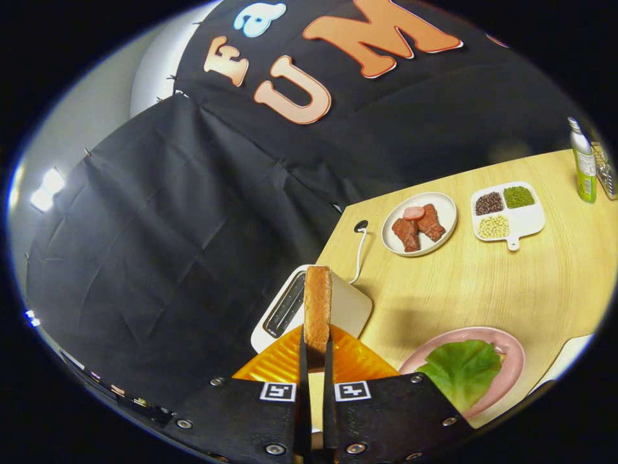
Query: Guess how far the light wooden table at <478, 290> is from the lens. Use centimeters. Answer in JSON.
Result: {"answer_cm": 24.9}
Query: What's the 3D distance the round white plate at <447, 210> to the light wooden table at <478, 290>, in centimeters? Answer in JSON.
Result: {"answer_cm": 24.4}
Query: Say which is more distant from the camera: pixel <229, 107> or the round white plate at <447, 210>. Answer in JSON.
Result: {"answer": "pixel <229, 107>"}
Query: Please determine how far apart pixel <420, 297> and pixel <229, 107> are. Use centimeters. Answer in JSON.
Result: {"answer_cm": 118.3}
Query: How much further from the lens than pixel <420, 297> is pixel <375, 257>, in centimeters? Answer in JSON.
Result: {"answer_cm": 18.4}
Query: Depth order question: does pixel <439, 196> come after pixel <241, 89> going away from the camera? Answer in JSON.
Result: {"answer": false}
